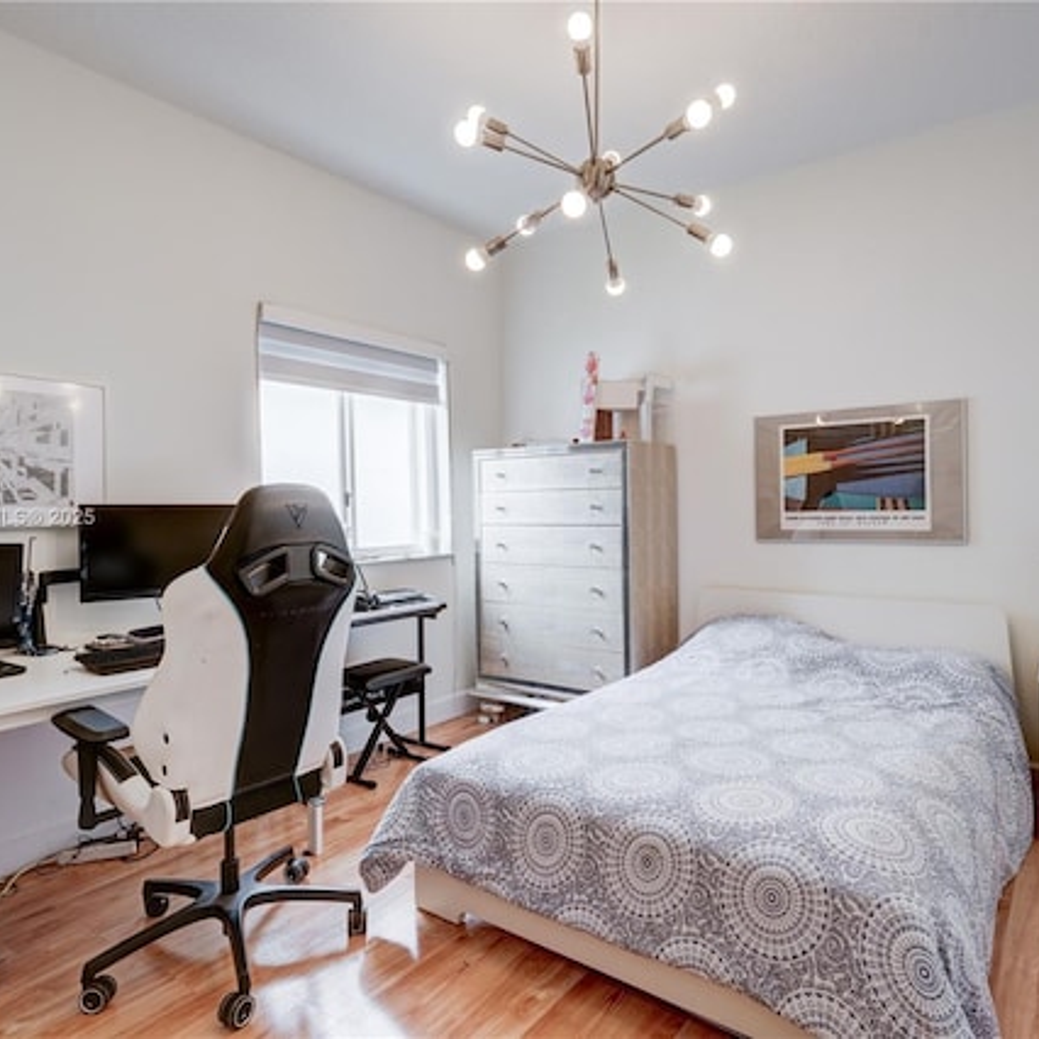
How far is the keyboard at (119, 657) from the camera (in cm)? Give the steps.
Endpoints: (74, 659), (164, 649)
True span ≈ 27.6 cm
Span in the image = √((164 - 74)² + (659 - 649)²) = 91 px
Focal length ≈ 720 px
Depth = focal length × true span / span in the image = 720 × 27.6 / 91 = 218.4 cm
